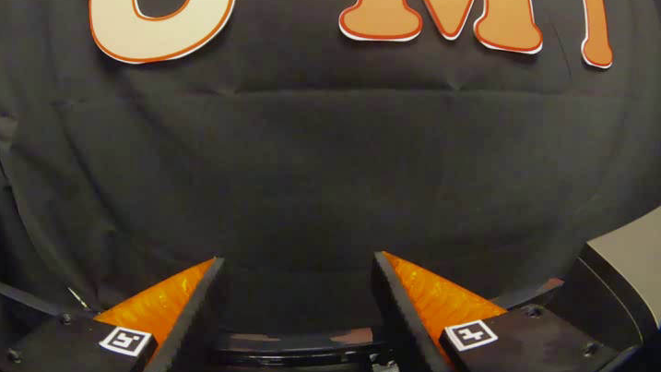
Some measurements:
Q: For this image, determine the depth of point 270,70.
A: 408 millimetres
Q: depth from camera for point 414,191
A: 511 millimetres
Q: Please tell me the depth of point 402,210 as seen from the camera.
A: 526 millimetres
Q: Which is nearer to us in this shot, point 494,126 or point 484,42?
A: Point 484,42
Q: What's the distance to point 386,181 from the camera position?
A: 498 millimetres
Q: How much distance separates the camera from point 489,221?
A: 558 millimetres
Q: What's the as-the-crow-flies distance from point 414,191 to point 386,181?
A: 57 millimetres
